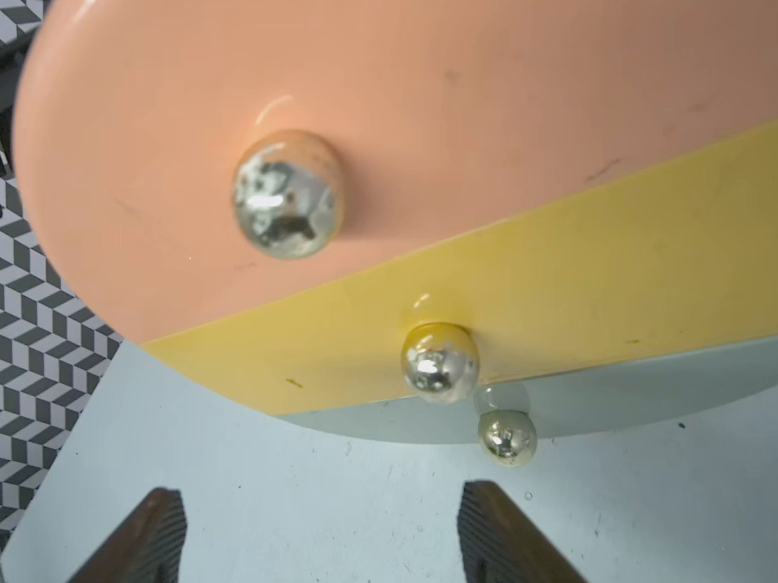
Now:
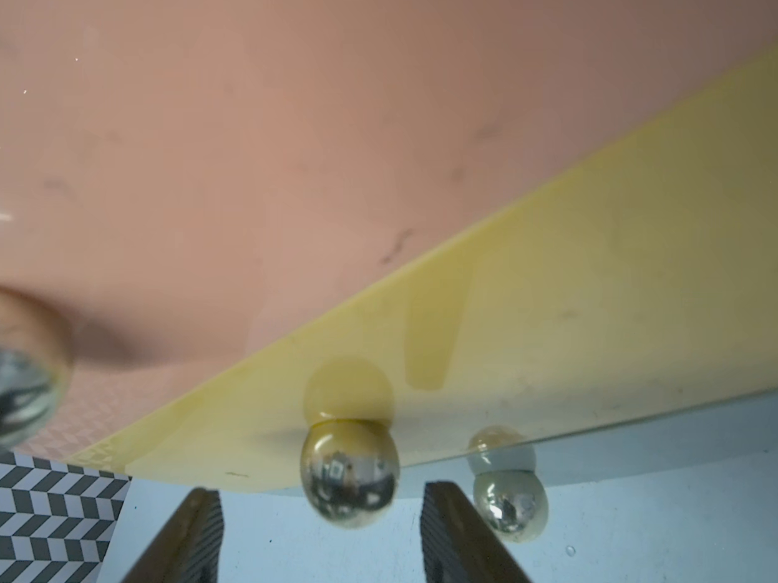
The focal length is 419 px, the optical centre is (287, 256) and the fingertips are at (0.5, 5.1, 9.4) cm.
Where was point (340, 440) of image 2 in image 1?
[437, 333]
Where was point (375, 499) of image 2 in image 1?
[459, 385]
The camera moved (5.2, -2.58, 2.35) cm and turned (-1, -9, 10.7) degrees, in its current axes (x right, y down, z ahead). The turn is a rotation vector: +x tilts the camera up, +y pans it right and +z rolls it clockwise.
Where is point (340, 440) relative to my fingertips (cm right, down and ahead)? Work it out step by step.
In image 1: (437, 333)
Lens distortion: small
Corrected for the turn = (437, 333) rotated by (1, 9, -10.7) degrees = (528, 293)
Disparity in x = 528 − 340 = 188 px
Pixels from centre = 528 − 287 = 241 px
Depth = (focal length × move right − pixels from centre × move ahead) / disparity = (419 × 5.2 − 241 × 2.35) / 188 = (2178.8 − 566.35) / 188 = 1612.45 / 188 = 8.6 cm
Right of the camera ≈ 1.1 cm
Down from the camera ≈ 3.5 cm
Offset = (right, down, depth) − fingertips = (1.1, 3.5, 8.6) − (0.5, 5.1, 9.4) = (0.6, -1.6, -0.8) cm
Between the fingers? no
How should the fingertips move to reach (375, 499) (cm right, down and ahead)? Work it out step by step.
In image 1: (459, 385)
Lens distortion: small
Corrected for the turn = (459, 385) rotated by (1, 9, -10.7) degrees = (563, 345)
Disparity in x = 563 − 375 = 188 px
Pixels from centre = 563 − 287 = 276 px
Depth = (focal length × move right − pixels from centre × move ahead) / disparity = (419 × 5.2 − 276 × 2.35) / 188 = (2178.8 − 648.6) / 188 = 1530.2 / 188 = 8.1 cm
Right of the camera ≈ 1.7 cm
Down from the camera ≈ 4.4 cm
Offset = (right, down, depth) − fingertips = (1.7, 4.4, 8.1) − (0.5, 5.1, 9.4) = (1.2, -0.7, -1.3) cm
Between the fingers? maybe
